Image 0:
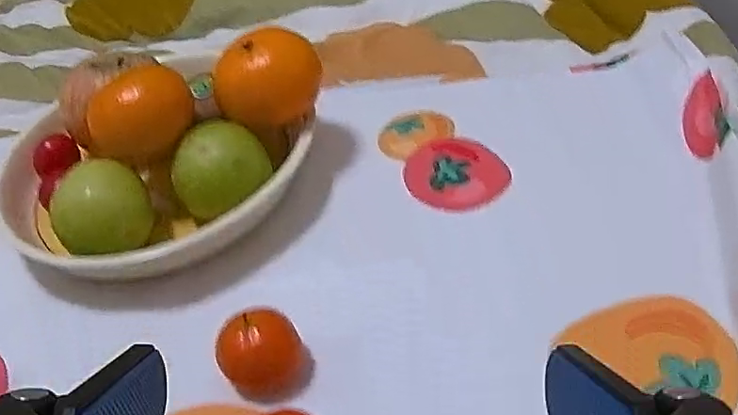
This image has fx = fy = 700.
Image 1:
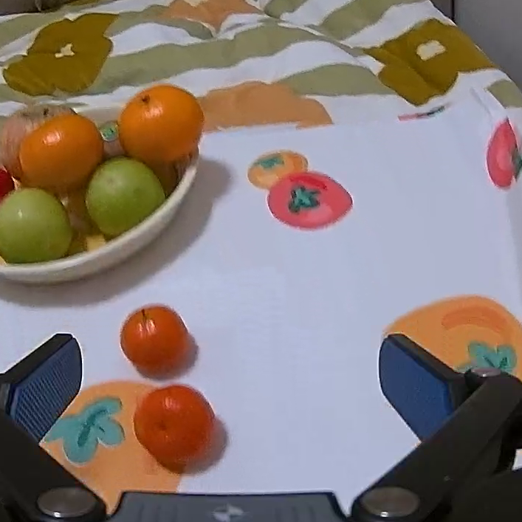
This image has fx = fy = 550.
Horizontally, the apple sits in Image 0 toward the left.
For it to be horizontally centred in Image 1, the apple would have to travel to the right.
